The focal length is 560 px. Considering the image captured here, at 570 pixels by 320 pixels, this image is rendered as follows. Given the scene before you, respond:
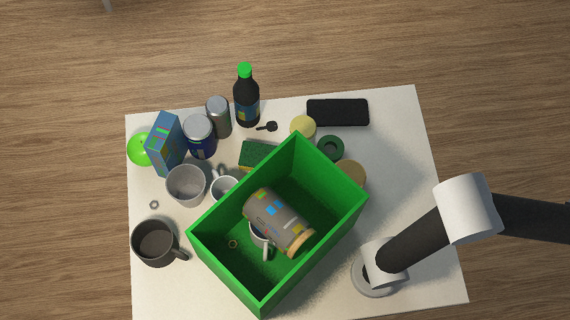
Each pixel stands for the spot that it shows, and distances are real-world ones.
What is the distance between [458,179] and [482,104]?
150.7 cm

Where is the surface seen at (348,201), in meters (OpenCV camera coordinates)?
(0.133, 0.087, 1.171)

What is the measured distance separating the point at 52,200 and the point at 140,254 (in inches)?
36.11

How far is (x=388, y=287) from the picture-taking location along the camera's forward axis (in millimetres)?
1197

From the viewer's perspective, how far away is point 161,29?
89.70 inches

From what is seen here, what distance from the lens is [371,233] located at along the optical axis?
4.188ft

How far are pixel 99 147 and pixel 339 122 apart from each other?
3.557ft

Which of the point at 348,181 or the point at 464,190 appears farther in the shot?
the point at 348,181

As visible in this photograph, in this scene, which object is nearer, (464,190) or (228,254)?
(464,190)

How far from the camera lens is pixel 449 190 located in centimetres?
80.8

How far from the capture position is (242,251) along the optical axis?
4.098 ft

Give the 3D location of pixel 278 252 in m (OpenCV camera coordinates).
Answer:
(-0.015, 0.208, 1.251)

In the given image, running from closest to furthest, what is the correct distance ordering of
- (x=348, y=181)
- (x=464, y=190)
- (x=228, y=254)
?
(x=464, y=190) → (x=348, y=181) → (x=228, y=254)

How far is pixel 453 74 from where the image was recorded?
2243 millimetres

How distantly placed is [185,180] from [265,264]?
26.6cm

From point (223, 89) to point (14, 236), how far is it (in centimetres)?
91.4

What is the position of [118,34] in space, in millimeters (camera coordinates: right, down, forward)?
(-671, -505, 2263)

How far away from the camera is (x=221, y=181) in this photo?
1.24m

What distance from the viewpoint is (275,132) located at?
136.5cm

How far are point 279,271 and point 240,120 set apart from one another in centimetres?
37.0

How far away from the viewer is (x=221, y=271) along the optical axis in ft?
3.40

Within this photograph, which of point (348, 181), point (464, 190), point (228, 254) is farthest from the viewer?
point (228, 254)
